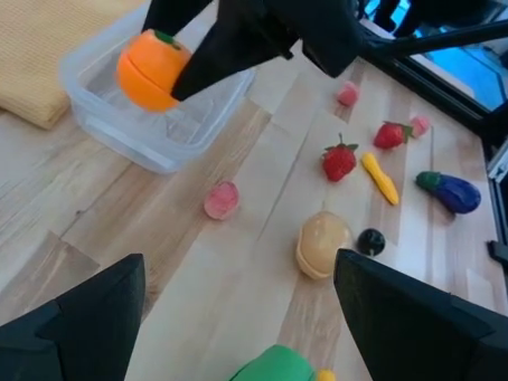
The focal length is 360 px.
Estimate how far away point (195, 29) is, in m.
0.452
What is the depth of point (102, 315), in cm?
7.4
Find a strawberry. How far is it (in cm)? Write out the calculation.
Location: (339, 158)
Edge pixels: (326, 174), (352, 144)
Span in pixels = √((352 - 326)² + (174 - 144)²) = 40 px
Actual span ≈ 4.1 cm
Distance from the camera = focal length × actual span / span in pixels = 360 × 4.1 / 40 = 36.9 cm
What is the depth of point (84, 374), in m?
0.067
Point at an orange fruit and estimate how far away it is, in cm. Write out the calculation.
Location: (154, 57)
Edge pixels: (140, 106), (161, 33)
Span in pixels = √((161 - 140)² + (106 - 33)²) = 76 px
Actual span ≈ 4.9 cm
Distance from the camera = focal length × actual span / span in pixels = 360 × 4.9 / 76 = 23.2 cm
